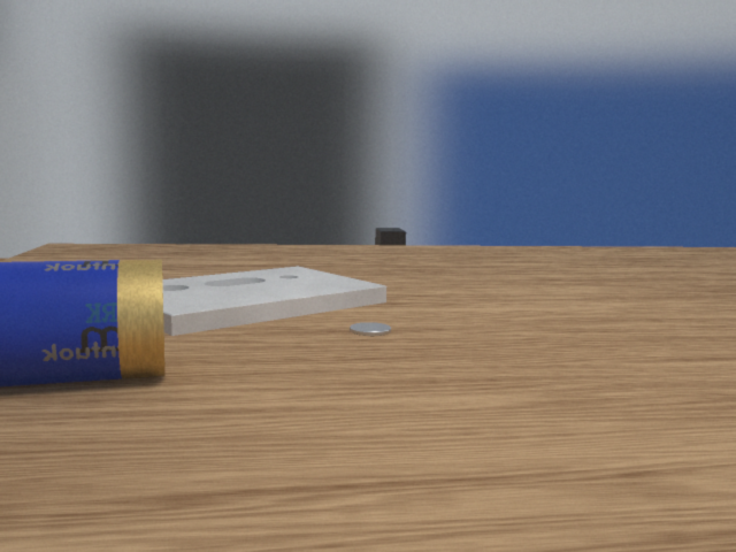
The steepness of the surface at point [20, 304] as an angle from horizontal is 60 deg.
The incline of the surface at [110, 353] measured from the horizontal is 70 deg.
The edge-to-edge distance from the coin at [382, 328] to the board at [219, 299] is 3.7 cm.
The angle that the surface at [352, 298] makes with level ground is 90 deg.
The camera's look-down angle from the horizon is 9 deg.
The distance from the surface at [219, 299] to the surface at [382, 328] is 8.7 cm.
